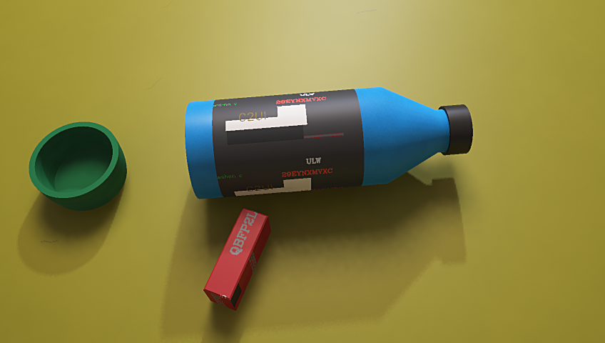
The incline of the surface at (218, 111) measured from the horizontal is 14 deg.
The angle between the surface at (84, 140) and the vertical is 8 deg.
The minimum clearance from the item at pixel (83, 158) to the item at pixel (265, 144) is 0.049 m.
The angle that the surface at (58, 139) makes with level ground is 89 deg.
